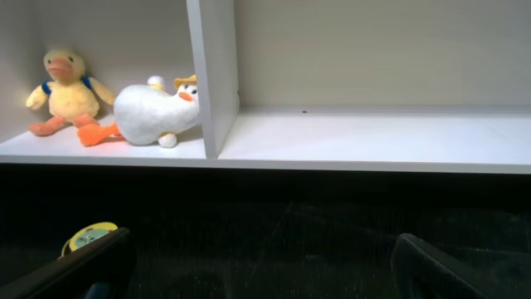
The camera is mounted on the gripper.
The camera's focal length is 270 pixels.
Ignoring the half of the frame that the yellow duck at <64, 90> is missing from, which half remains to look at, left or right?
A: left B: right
A
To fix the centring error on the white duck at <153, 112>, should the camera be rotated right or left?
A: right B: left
B
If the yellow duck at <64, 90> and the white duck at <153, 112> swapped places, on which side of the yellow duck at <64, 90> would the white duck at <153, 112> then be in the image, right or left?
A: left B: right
A
